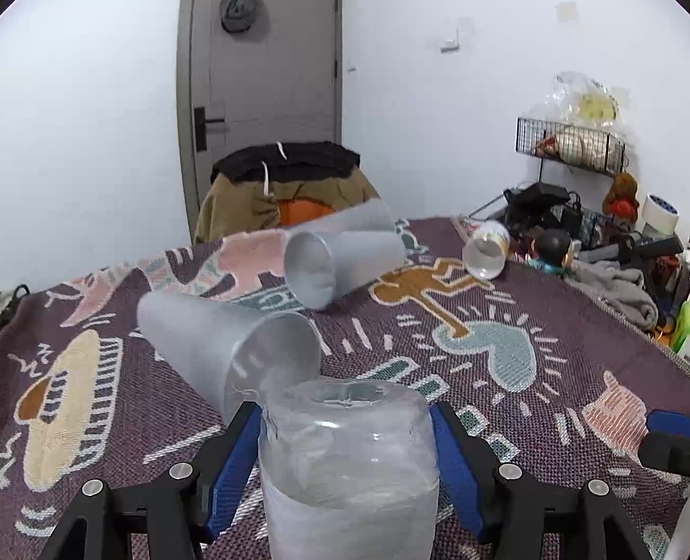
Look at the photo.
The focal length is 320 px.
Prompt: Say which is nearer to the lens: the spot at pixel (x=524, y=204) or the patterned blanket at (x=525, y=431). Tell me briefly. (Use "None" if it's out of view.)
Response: It looks like the patterned blanket at (x=525, y=431) is nearer.

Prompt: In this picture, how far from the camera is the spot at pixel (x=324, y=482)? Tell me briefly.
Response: It's about 7.5 cm away.

